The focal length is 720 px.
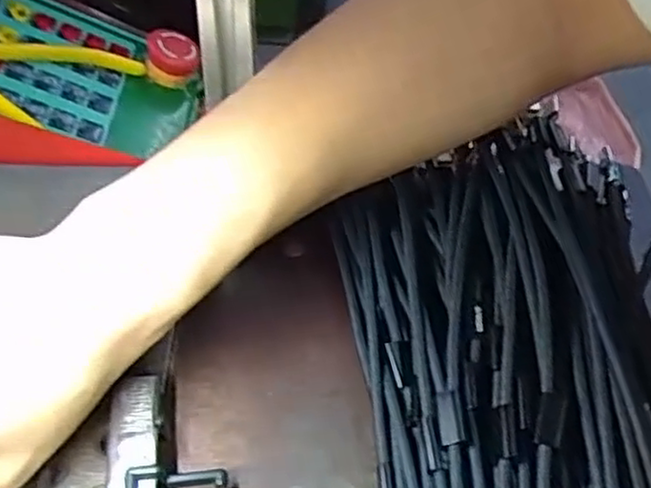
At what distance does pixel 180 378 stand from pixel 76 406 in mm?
60

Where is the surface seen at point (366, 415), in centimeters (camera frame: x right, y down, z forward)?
(1.6, 6.5, 27.5)

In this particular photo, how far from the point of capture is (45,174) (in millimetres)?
367

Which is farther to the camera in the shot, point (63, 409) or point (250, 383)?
point (250, 383)

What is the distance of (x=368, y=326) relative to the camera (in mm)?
289

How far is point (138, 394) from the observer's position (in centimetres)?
25.7

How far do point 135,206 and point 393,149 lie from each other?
0.319 feet

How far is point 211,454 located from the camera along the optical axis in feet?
0.864

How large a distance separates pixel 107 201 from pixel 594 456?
0.605 ft

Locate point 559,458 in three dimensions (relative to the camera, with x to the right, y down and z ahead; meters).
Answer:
(0.075, 0.069, 0.231)

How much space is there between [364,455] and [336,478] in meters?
0.014

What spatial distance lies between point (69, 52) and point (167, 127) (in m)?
0.079

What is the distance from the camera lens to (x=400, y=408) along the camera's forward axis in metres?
0.264

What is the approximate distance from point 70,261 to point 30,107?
0.238m

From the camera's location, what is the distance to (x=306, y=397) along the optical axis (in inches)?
10.98

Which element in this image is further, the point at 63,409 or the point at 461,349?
the point at 461,349

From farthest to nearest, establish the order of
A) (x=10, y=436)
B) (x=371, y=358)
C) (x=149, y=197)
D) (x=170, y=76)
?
(x=170, y=76) → (x=371, y=358) → (x=149, y=197) → (x=10, y=436)

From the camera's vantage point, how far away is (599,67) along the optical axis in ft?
0.940

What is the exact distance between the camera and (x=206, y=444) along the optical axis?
0.265 meters

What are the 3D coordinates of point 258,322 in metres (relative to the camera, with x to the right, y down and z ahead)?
(-0.028, 0.033, 0.305)

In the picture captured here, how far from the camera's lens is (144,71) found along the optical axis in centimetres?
50.7

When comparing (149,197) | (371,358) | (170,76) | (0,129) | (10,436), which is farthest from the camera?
(170,76)

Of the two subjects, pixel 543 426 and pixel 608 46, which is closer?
pixel 543 426
